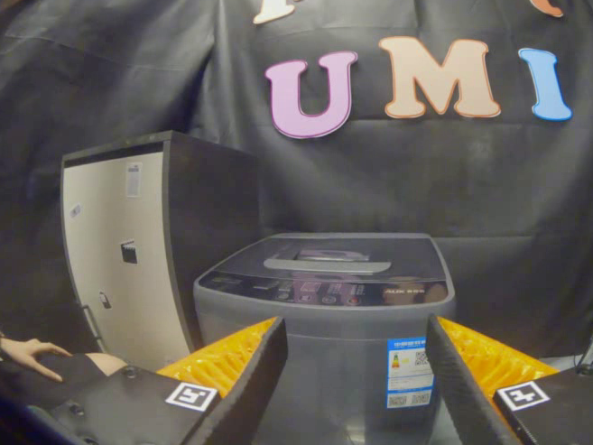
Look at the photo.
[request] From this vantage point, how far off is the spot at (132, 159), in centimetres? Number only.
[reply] 39.6
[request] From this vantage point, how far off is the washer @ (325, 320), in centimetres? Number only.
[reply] 31.4
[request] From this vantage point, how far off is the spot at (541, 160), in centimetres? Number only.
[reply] 59.9
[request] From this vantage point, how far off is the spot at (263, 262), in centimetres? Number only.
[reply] 49.5
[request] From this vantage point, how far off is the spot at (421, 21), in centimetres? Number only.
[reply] 65.2
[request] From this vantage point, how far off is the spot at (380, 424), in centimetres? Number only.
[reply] 31.7
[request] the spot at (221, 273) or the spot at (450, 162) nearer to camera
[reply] spot at (221, 273)
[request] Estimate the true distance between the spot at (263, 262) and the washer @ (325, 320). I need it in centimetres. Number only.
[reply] 20.7
